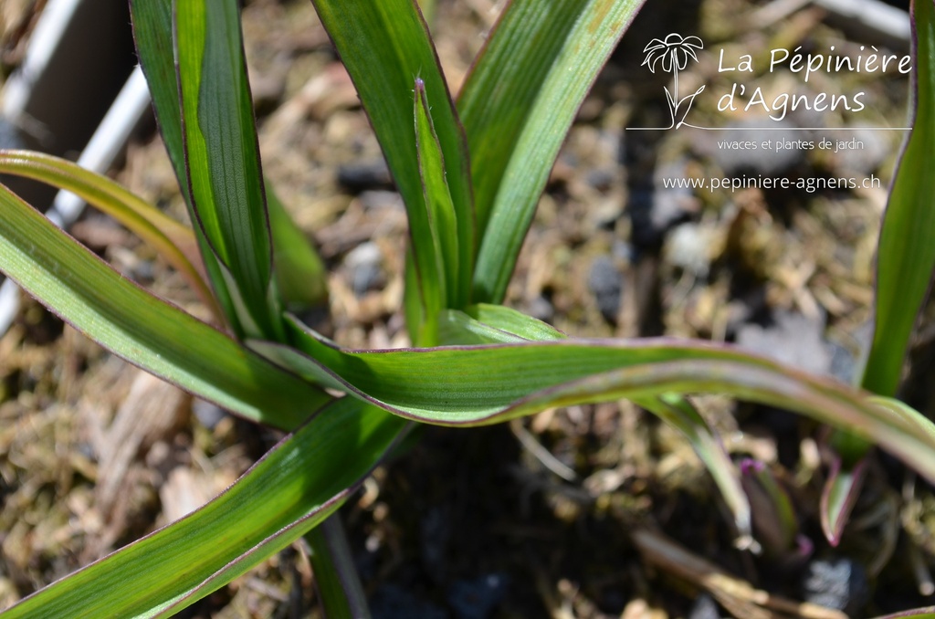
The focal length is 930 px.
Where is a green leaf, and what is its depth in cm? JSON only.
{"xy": [662, 404], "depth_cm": 15.6}
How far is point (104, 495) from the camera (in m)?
0.190
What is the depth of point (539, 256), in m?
0.212
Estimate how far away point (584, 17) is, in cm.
15.5
